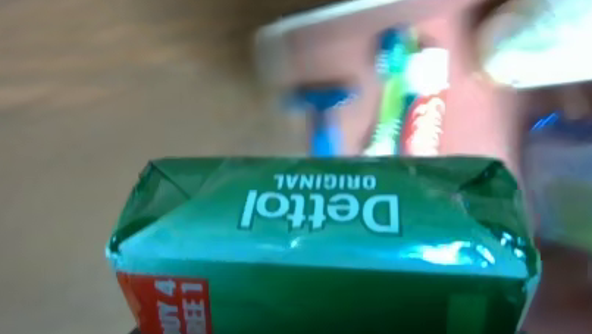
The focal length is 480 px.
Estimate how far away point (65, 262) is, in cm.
28.1
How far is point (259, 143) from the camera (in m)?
0.290
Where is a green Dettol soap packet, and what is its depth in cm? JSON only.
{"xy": [320, 258], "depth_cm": 5.8}
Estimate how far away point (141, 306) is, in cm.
6.4
